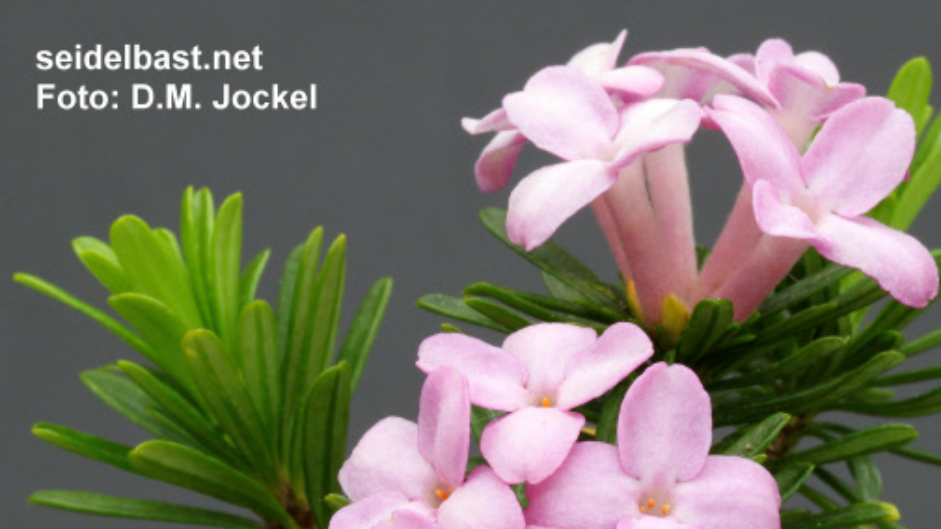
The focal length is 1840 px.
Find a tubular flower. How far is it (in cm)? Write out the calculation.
Location: (796, 116)
Edge pixels: (707, 297), (811, 53)
Apparent size = sqrt((811 - 707)^2 + (297 - 53)^2) = 265 px
Real size ≈ 1.8 cm
Depth = focal length * real size / apparent size = 1840 * 1.8 / 265 = 12.5 cm
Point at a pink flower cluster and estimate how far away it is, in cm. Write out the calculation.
Location: (651, 189)
Edge pixels: (464, 125), (930, 256)
Apparent size = sqrt((930 - 464)^2 + (256 - 125)^2) = 484 px
Real size ≈ 3.2 cm
Depth = focal length * real size / apparent size = 1840 * 3.2 / 484 = 12.2 cm
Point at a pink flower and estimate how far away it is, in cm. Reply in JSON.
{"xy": [662, 492], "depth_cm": 11.3}
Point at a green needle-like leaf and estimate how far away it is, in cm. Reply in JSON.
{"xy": [142, 509], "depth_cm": 14.1}
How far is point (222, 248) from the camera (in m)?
0.145
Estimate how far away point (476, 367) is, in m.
0.116
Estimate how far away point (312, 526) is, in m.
0.145
